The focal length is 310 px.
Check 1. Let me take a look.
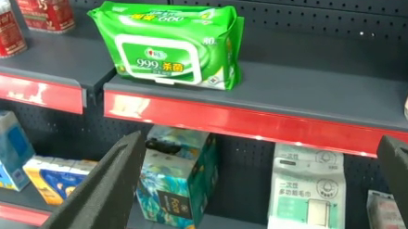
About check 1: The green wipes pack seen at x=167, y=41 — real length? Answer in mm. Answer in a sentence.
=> Tip to tip, the green wipes pack seen at x=167, y=41 measures about 177 mm.
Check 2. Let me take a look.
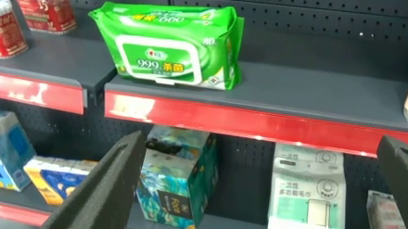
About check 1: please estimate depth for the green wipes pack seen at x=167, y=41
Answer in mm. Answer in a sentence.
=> In camera coordinates, the green wipes pack seen at x=167, y=41 has a depth of 377 mm.
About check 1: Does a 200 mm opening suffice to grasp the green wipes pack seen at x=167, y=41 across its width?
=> yes
